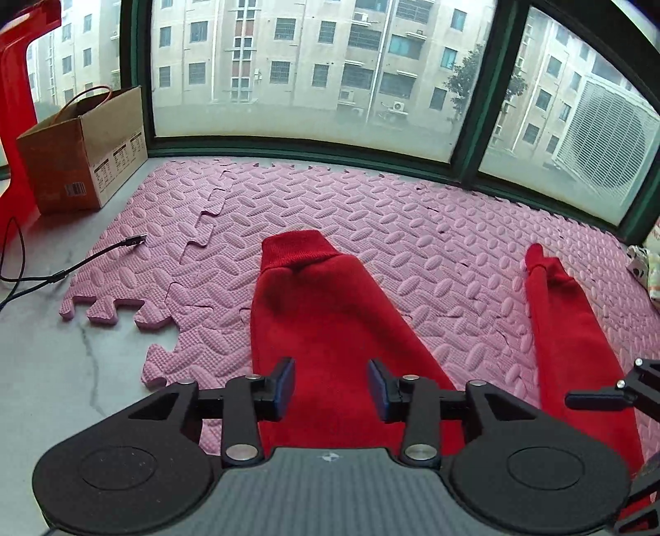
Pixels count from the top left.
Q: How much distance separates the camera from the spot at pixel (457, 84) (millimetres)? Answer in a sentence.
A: The distance between the lens and the spot at pixel (457, 84) is 401 millimetres.
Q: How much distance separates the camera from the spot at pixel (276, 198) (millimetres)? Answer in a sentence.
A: The distance between the lens and the spot at pixel (276, 198) is 353 millimetres.
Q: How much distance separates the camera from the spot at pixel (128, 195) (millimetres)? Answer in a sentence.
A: The distance between the lens and the spot at pixel (128, 195) is 349 millimetres.
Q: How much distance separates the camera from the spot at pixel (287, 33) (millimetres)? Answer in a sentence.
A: The distance between the lens and the spot at pixel (287, 33) is 346 millimetres.
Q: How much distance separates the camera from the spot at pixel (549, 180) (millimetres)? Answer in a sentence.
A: The distance between the lens and the spot at pixel (549, 180) is 517 millimetres.
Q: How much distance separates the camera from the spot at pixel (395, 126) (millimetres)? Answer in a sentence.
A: The distance between the lens and the spot at pixel (395, 126) is 469 millimetres.
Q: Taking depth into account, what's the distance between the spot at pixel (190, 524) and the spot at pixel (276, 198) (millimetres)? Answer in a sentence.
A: distance from the spot at pixel (190, 524) to the spot at pixel (276, 198) is roughly 353 millimetres
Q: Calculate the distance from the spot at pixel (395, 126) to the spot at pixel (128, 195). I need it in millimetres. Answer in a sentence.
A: The spot at pixel (395, 126) and the spot at pixel (128, 195) sit about 441 millimetres from each other.
